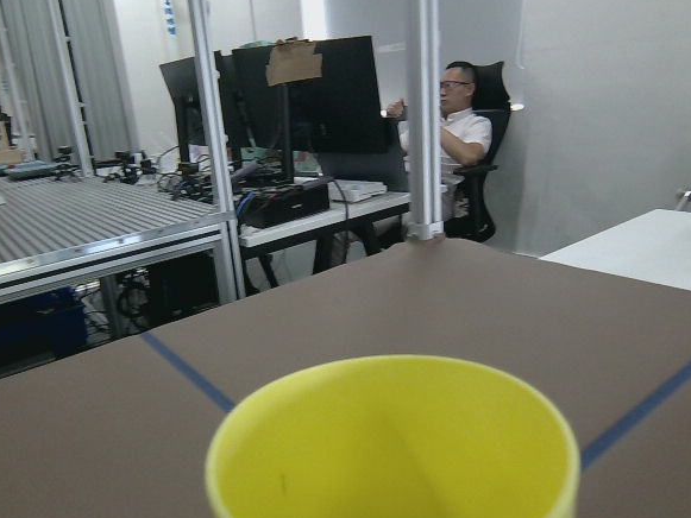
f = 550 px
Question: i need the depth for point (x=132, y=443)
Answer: Roughly 38cm

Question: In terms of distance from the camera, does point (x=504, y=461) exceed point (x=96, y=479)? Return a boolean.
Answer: False

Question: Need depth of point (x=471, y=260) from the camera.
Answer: Roughly 68cm

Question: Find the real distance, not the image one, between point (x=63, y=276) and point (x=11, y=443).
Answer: Roughly 70cm

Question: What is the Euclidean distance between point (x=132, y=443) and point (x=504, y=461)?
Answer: Roughly 31cm

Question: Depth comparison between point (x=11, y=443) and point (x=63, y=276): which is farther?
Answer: Point (x=63, y=276)

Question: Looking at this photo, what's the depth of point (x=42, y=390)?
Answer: Roughly 46cm

